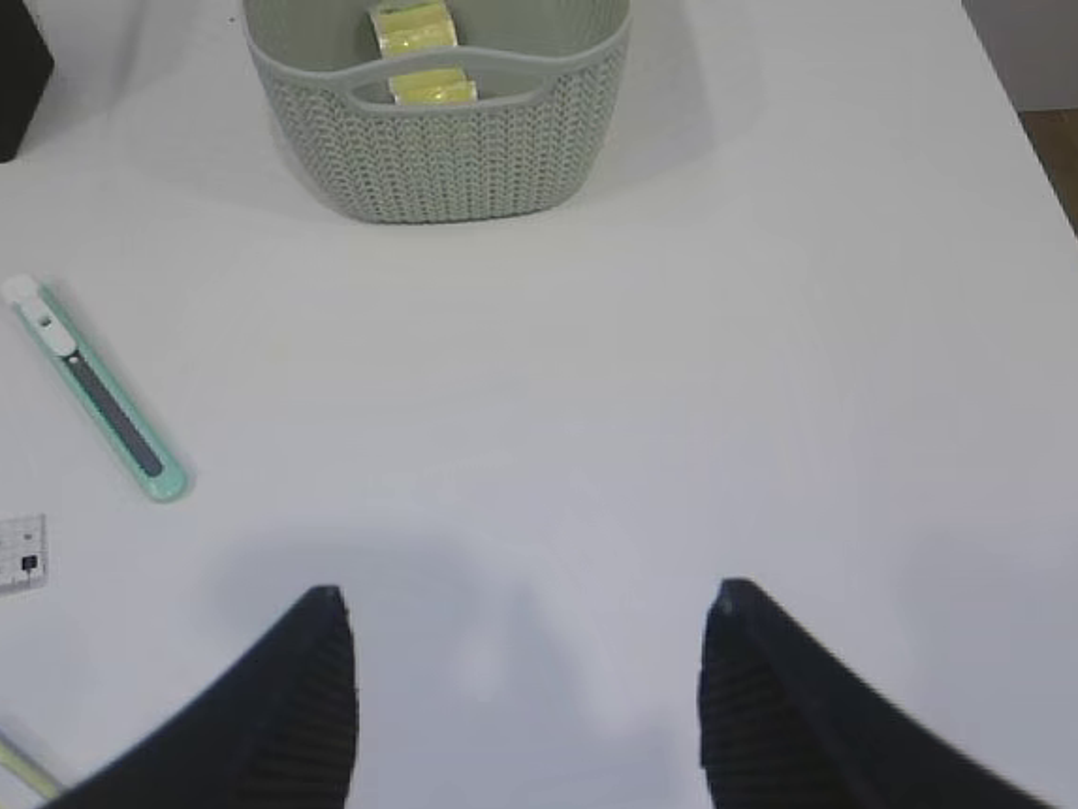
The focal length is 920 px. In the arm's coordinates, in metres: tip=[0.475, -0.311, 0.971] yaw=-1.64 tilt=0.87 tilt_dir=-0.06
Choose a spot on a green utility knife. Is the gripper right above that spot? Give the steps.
Green utility knife: at (79, 365)
Going straight down, the gripper lands at: (521, 759)
Error right in the picture ~ -0.172 m
Error up in the picture ~ 0.150 m
Picture right, in the arm's axes = (cos(yaw), sin(yaw)) = (cos(-1.64), sin(-1.64)) = (-0.069, -0.998)
Picture up, in the arm's axes = (-sin(yaw), cos(yaw)) = (0.998, -0.069)
Move = error right * picture right + error up * picture up = -0.172 * (-0.069, -0.998) + 0.150 * (0.998, -0.069) = (0.162, 0.161) m
New position = tip + move = (0.475, -0.311) + (0.162, 0.161) = (0.637, -0.150) m
Distance to move = sqrt(0.162**2 + 0.161**2) = 0.228 m
Lined up (within 0.02 m)? 0.228 >= 0.02, so no
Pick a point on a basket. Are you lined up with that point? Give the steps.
Basket: at (514, 151)
Going straight down, the gripper lands at: (521, 759)
Error right in the picture ~ -0.001 m
Error up in the picture ~ 0.226 m
Picture right, in the arm's axes = (cos(yaw), sin(yaw)) = (cos(-1.64), sin(-1.64)) = (-0.069, -0.998)
Picture up, in the arm's axes = (-sin(yaw), cos(yaw)) = (0.998, -0.069)
Move = error right * picture right + error up * picture up = -0.001 * (-0.069, -0.998) + 0.226 * (0.998, -0.069) = (0.226, -0.015) m
New position = tip + move = (0.475, -0.311) + (0.226, -0.015) = (0.701, -0.326) m
Distance to move = sqrt(0.226**2 + (-0.015)**2) = 0.226 m
Lined up (within 0.02 m)? 0.226 >= 0.02, so no
